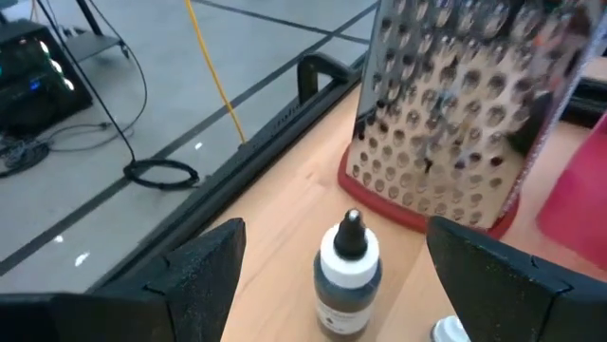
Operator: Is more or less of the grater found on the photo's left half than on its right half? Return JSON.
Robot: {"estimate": "less"}
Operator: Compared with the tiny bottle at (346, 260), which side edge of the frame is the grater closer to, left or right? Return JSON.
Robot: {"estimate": "right"}
